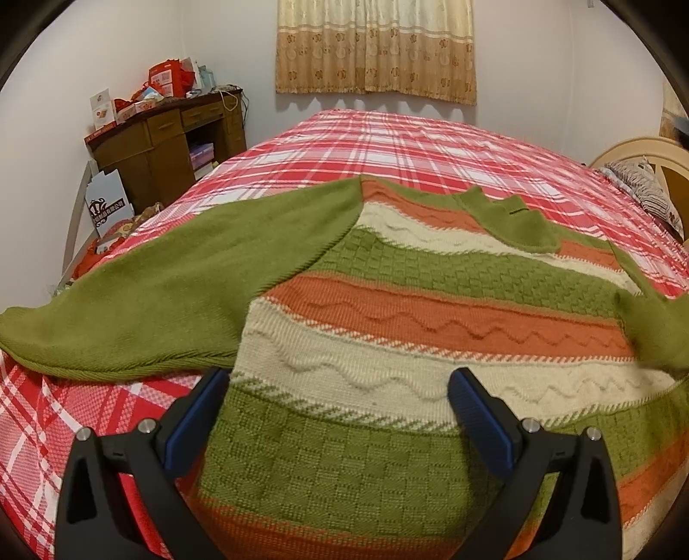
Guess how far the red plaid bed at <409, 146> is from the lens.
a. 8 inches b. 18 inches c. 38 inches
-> b
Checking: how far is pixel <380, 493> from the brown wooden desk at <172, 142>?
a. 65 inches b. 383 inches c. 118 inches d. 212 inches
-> a
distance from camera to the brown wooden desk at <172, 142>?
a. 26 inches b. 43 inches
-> b
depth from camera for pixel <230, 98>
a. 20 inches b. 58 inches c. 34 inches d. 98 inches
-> b
